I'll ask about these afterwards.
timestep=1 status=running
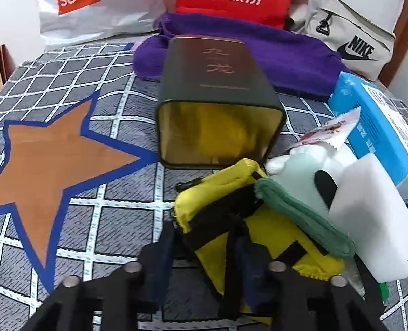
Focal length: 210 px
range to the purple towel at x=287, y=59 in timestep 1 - 12.6 inches
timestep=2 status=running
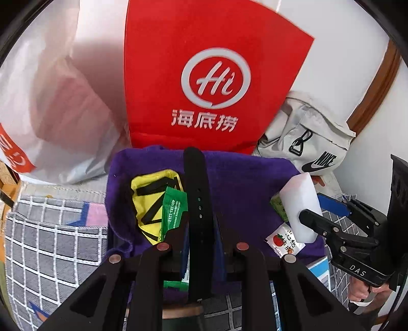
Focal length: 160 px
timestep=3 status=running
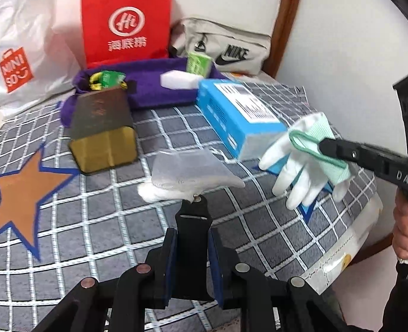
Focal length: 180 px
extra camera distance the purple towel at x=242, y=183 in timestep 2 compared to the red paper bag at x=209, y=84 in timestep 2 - 4.4 inches
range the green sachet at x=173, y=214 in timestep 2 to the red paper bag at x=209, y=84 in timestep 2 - 6.4 inches
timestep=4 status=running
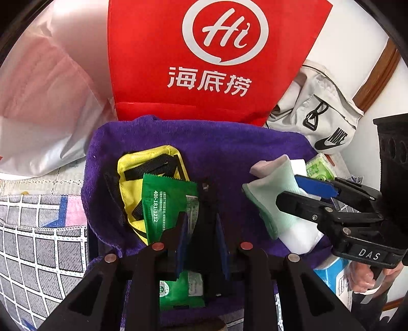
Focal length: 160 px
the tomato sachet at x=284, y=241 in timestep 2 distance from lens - 8.9 inches
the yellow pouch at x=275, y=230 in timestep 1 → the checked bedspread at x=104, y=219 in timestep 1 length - 4.2 inches
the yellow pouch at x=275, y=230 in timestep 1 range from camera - 4.4 inches
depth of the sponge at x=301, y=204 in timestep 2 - 6.0 inches
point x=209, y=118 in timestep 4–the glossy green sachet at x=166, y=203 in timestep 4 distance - 5.2 inches
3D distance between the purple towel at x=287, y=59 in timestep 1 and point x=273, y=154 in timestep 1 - 9.7 inches
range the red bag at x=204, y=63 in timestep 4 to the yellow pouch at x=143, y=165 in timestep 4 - 4.9 inches
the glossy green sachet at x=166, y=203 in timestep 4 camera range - 5.0 inches
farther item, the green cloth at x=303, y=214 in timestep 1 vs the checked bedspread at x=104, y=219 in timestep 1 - the checked bedspread
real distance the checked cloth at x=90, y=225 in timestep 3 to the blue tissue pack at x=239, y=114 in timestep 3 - 9.1 inches
